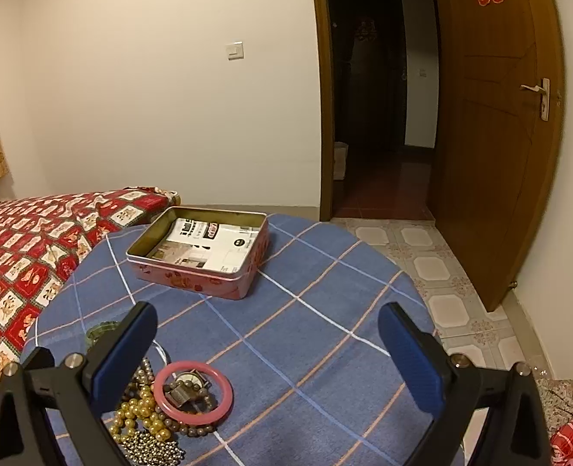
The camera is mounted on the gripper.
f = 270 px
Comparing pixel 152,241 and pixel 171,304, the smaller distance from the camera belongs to pixel 171,304.
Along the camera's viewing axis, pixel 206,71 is 1227 mm out.
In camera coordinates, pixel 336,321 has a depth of 308 mm.
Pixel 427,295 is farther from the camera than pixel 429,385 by 1020 mm.
